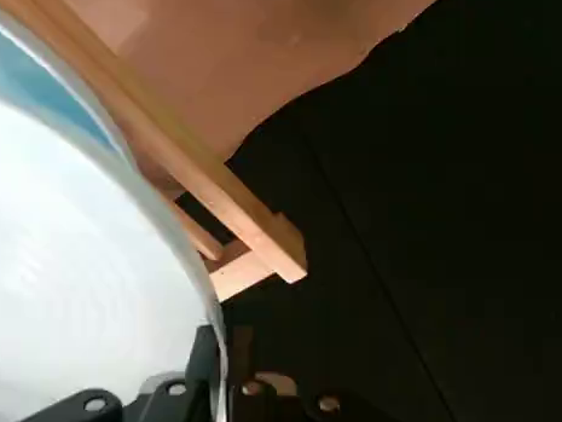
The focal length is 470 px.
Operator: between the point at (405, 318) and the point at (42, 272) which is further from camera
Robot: the point at (405, 318)
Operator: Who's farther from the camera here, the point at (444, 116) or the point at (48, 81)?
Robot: the point at (444, 116)
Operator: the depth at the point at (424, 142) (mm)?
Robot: 646 mm
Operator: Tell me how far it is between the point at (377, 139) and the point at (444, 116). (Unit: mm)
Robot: 93 mm
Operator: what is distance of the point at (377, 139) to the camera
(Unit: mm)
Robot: 669 mm
